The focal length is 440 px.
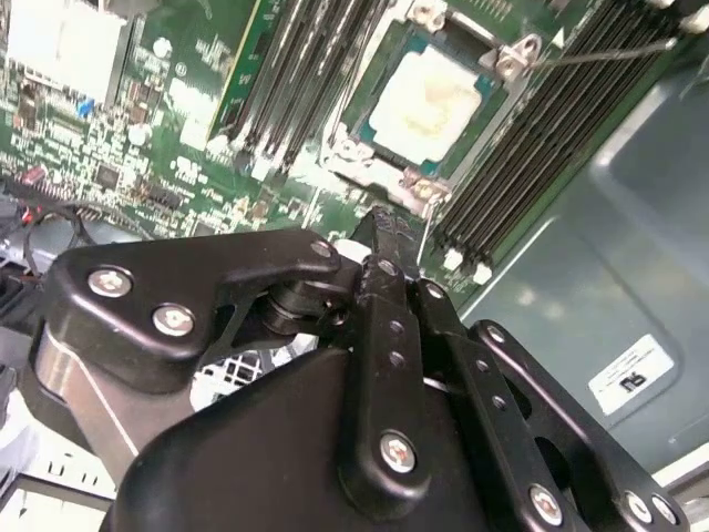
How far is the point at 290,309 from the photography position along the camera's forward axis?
10.9 centimetres

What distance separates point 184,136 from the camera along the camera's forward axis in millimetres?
226

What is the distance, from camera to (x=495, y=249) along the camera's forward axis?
25.7 cm

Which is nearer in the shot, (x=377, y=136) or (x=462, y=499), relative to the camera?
(x=462, y=499)

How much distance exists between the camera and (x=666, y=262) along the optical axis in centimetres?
16.6

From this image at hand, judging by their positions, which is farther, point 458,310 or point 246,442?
point 458,310

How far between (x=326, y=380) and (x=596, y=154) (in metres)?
0.213

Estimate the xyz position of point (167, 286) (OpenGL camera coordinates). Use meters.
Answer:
(-0.032, -0.004, -0.075)

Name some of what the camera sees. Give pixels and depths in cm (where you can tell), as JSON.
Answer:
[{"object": "grey case wall", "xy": [622, 254], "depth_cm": 18.7}, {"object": "cpu cover", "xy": [351, 154], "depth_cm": 22.2}, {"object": "thin wire lever", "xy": [618, 54]}]

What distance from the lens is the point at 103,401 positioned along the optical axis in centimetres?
6.3

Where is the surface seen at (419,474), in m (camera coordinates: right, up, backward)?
(0.009, -0.029, -0.061)

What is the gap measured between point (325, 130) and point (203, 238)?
0.144 m

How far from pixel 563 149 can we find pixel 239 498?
0.227m

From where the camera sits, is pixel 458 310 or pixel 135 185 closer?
pixel 135 185

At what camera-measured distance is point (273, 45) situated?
0.198 meters

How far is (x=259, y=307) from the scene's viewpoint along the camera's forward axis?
110 millimetres

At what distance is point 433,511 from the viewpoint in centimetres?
6.3

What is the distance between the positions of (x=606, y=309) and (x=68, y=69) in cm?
26.2
